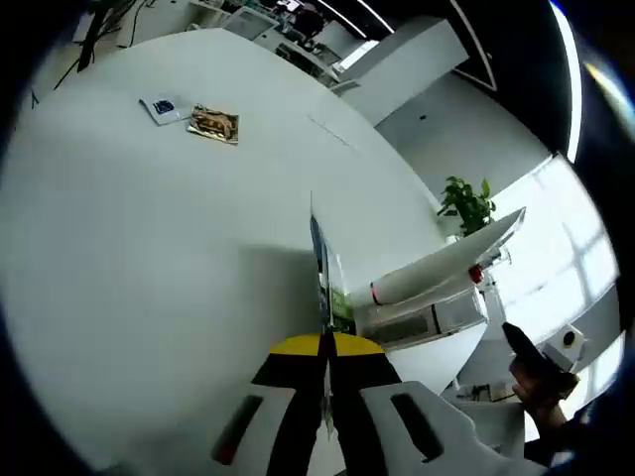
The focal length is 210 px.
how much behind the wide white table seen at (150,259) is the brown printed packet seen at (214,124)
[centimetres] 9.8cm
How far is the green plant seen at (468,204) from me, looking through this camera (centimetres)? 80.4cm
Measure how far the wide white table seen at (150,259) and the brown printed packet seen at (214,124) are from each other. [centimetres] 17.8cm
